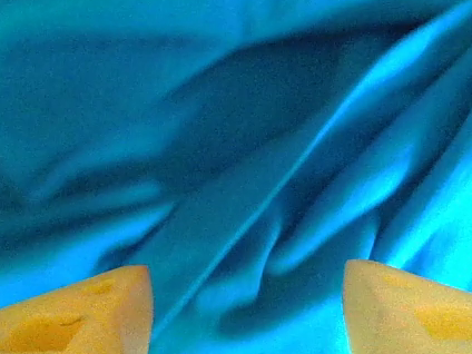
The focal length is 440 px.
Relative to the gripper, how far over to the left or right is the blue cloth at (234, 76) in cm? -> 0.4 centimeters to the left
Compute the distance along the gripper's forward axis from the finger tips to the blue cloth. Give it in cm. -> 6.4 centimeters
